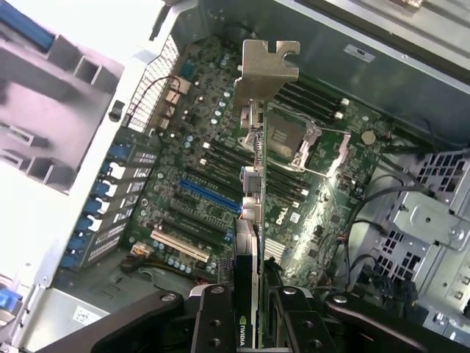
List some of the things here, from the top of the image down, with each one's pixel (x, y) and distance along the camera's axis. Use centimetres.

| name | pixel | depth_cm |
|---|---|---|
| grey plastic panel | [53, 105] | 41.8 |
| green motherboard | [191, 200] | 40.7 |

